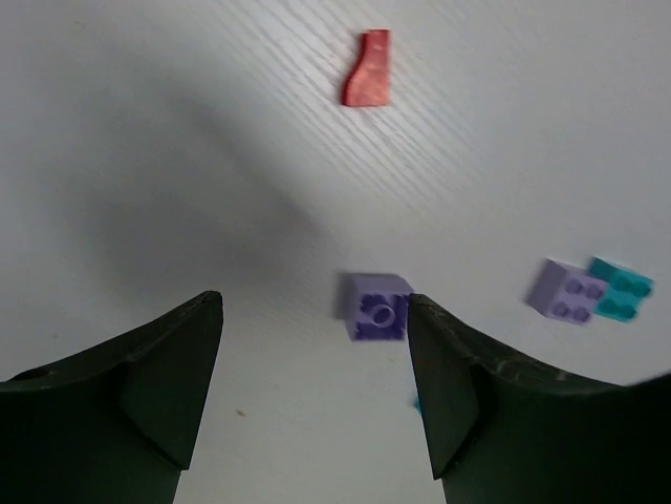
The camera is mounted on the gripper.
(1) Where along the depth axis is the purple brick seen at (564, 294), counting from the camera? Roughly is fine.
Solution: 24 cm.
(2) Planning a pinch grasp on the purple brick seen at (564, 294): how wide is it? Roughly is fine.
Solution: 4 cm.
